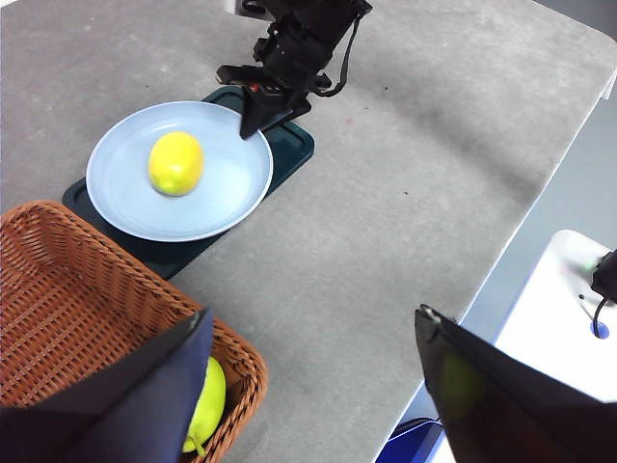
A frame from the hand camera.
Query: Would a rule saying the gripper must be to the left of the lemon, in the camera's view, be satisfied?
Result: No.
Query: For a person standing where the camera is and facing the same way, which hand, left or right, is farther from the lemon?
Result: Right.
